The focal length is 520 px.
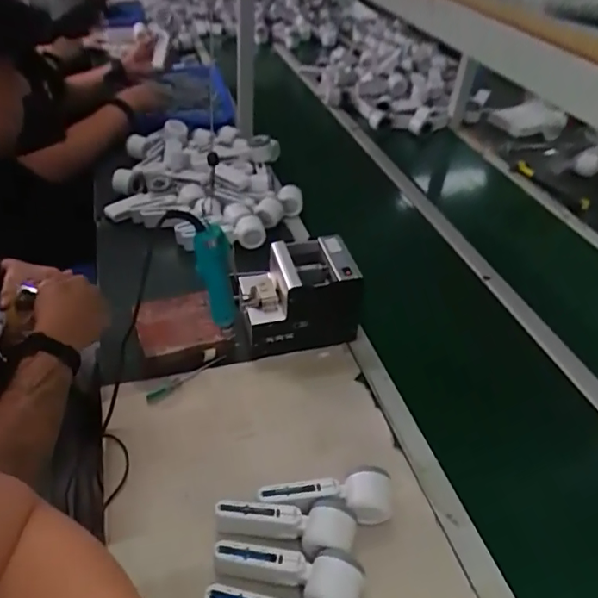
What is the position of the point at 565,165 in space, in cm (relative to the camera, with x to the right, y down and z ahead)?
(71.4, -35.6, 138.9)

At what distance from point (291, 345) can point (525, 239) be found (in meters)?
1.277

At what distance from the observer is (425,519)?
0.640 metres

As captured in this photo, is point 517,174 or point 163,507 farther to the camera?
point 517,174

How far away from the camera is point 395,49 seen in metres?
1.543

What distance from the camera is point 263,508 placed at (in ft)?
2.023

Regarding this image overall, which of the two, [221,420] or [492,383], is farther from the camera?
[492,383]

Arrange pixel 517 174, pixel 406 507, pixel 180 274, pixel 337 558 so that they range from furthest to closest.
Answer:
pixel 517 174 > pixel 180 274 > pixel 406 507 > pixel 337 558

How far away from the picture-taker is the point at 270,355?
83.7cm

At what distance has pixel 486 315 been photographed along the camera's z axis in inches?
43.50

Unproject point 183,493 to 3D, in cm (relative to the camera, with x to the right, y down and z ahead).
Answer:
(-14.9, 25.0, 66.7)

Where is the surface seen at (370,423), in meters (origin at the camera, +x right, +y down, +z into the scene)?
(0.102, 0.179, 0.746)

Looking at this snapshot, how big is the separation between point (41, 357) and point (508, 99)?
1.476 metres

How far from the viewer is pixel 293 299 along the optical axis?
77.0 centimetres

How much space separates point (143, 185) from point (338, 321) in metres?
0.521

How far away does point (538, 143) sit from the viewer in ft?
4.660

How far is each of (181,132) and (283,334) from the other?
0.585 metres

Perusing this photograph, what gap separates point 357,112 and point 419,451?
1.028m

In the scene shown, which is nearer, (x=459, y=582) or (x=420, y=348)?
(x=459, y=582)

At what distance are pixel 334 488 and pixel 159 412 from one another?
0.275 metres

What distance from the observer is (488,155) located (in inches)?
52.97

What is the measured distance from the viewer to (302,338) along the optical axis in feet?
2.715

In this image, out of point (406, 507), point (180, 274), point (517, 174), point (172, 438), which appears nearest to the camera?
point (406, 507)
